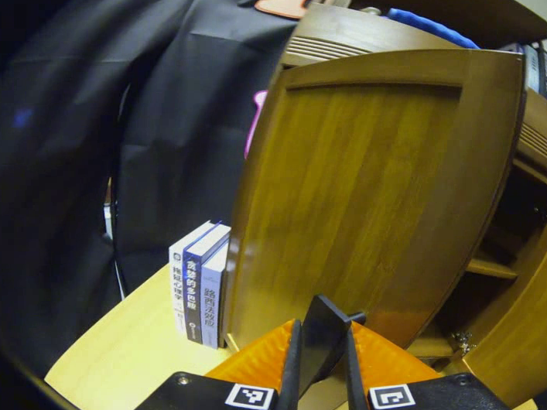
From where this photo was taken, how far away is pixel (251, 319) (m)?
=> approximately 0.311 meters
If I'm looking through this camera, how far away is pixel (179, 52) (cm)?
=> approximately 48.2 centimeters
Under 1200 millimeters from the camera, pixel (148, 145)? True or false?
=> true
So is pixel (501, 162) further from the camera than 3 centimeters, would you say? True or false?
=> true
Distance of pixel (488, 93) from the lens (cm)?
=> approximately 6.8 centimeters
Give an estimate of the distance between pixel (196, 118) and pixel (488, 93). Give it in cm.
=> approximately 61.6 centimeters
